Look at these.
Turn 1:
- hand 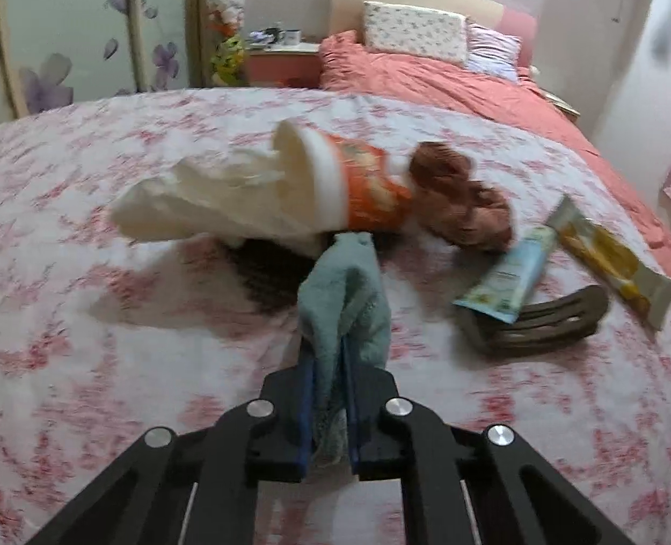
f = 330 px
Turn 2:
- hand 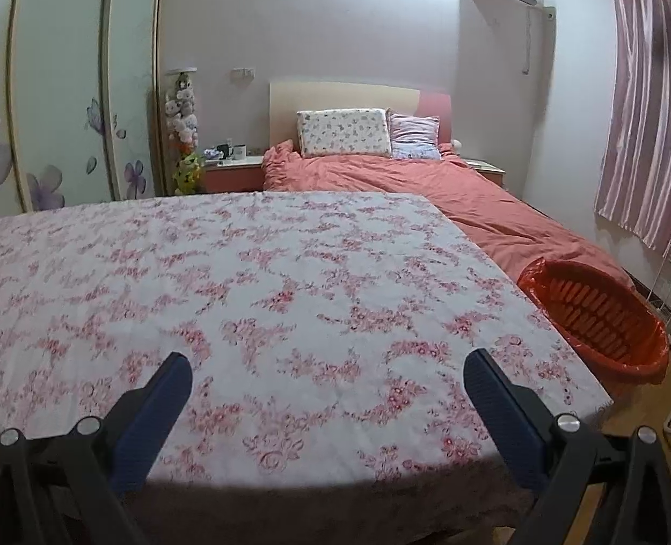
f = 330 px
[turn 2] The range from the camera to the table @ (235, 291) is 14.0 inches.
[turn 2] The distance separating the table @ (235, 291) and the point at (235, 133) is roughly 91.5 inches.
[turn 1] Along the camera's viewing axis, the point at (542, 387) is 5.8 inches out.
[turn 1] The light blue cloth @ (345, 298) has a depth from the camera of 4.8 inches.
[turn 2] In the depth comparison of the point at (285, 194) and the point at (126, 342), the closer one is the point at (126, 342).
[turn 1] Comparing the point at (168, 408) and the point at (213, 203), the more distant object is the point at (213, 203).
